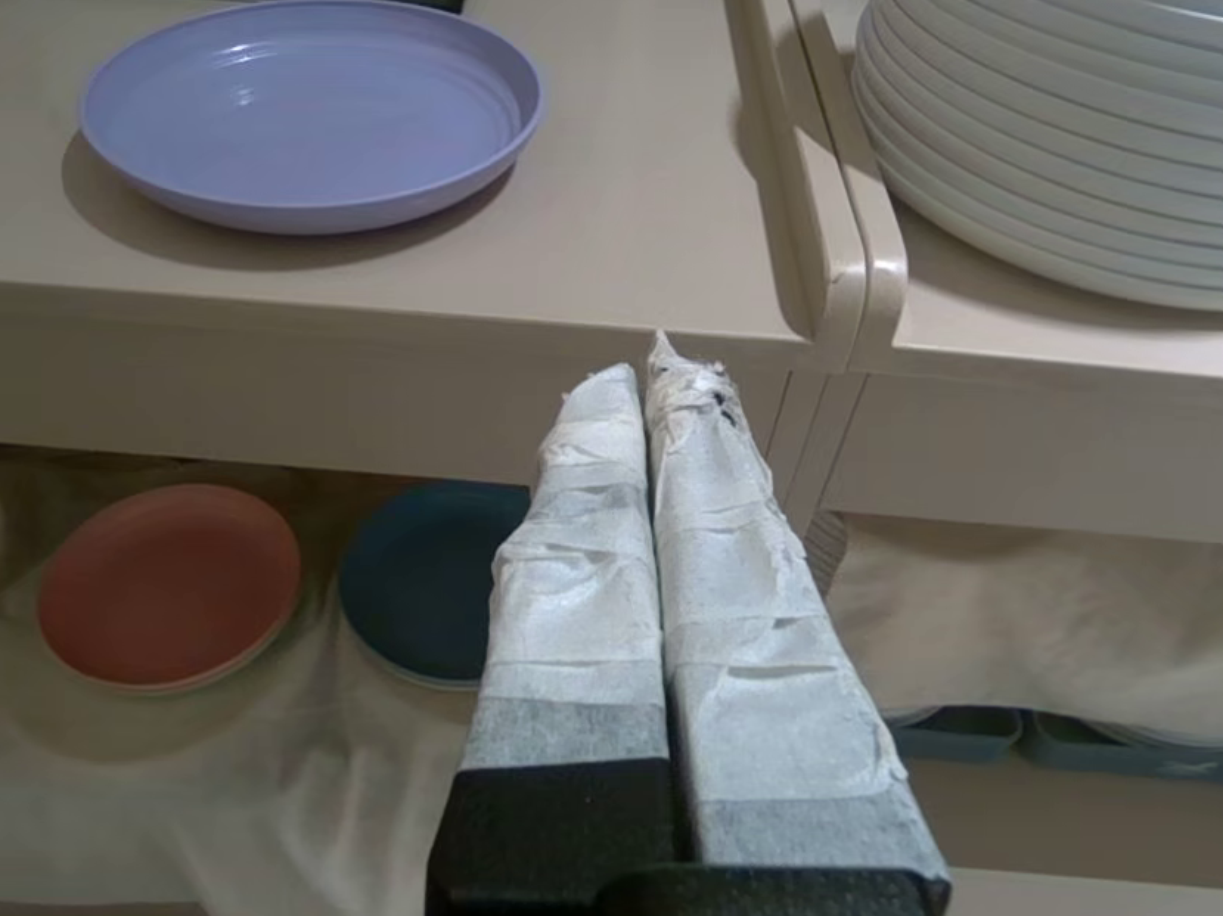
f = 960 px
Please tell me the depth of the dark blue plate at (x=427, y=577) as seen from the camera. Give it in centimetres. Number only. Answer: 75.0
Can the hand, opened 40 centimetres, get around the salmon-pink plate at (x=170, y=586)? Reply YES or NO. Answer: YES
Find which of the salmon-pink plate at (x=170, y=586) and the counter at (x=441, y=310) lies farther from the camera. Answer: salmon-pink plate
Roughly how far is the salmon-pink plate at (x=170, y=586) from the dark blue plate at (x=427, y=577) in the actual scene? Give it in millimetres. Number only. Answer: 202
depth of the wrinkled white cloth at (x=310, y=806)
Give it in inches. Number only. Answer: 26.5
